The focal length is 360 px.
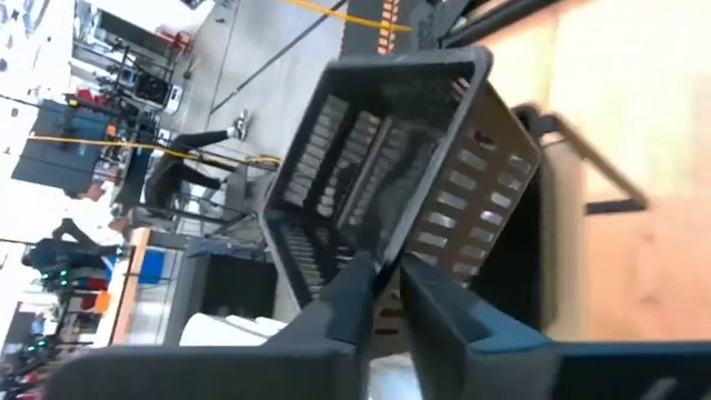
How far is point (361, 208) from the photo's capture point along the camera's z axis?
0.219 m

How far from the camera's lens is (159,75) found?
427.5 centimetres

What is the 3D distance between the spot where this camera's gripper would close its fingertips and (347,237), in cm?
11.4

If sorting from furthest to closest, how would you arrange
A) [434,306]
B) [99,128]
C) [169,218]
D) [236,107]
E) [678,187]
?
[236,107] > [169,218] > [99,128] > [678,187] > [434,306]

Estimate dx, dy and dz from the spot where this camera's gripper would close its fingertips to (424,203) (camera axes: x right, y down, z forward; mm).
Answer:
(10, -19, 2)

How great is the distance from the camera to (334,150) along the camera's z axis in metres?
0.216

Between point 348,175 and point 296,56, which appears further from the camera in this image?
point 296,56

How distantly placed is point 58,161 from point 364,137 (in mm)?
2415

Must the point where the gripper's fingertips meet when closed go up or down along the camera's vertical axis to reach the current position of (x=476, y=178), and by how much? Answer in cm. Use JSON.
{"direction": "up", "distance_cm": 2.8}

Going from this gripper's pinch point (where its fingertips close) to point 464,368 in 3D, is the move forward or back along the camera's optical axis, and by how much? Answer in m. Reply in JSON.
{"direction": "back", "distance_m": 0.050}

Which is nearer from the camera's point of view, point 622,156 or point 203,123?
point 622,156

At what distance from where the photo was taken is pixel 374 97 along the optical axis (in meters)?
0.191

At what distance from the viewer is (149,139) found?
2.189 metres

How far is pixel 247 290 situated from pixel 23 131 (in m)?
1.461

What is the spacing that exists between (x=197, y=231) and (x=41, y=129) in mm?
1268

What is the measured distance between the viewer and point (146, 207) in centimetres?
224.4

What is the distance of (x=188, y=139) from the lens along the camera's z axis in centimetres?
264.3

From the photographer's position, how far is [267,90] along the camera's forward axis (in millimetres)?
3133

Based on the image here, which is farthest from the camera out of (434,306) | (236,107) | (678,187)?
(236,107)

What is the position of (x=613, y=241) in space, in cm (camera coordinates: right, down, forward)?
(21.7, 3.2, 30.2)

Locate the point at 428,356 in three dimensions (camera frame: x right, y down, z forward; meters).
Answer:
(0.015, 0.033, 0.079)

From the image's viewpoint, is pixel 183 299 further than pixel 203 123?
No

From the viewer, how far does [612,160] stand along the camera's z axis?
0.318m

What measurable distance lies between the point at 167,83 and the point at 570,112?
4.901 metres

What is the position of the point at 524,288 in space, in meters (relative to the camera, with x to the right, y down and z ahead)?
(0.096, 0.049, 0.206)

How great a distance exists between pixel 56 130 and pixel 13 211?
87.9 cm

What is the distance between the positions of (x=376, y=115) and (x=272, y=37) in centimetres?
344.6
